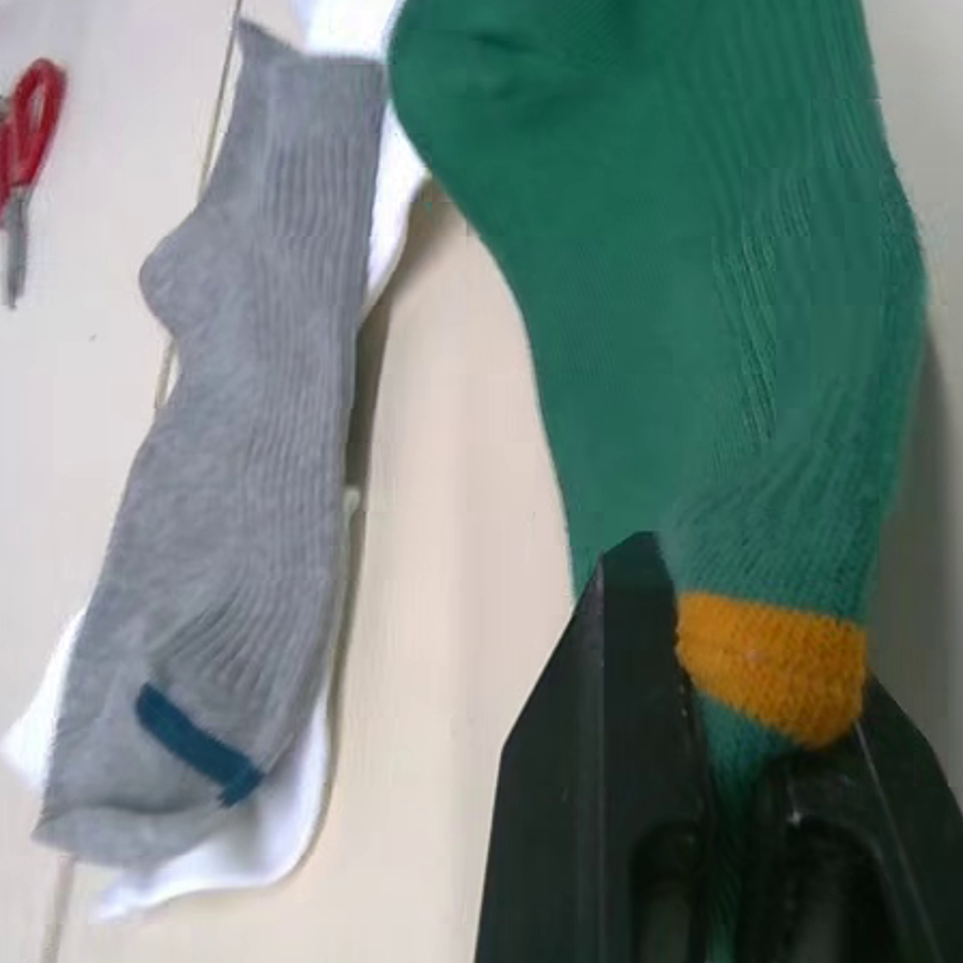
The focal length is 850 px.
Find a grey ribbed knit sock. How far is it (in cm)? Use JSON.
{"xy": [196, 671], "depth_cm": 17.4}
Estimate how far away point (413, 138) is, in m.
0.169
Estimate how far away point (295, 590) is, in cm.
17.9
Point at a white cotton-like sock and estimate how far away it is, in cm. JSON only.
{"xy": [263, 843], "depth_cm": 16.6}
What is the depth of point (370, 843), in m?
0.159
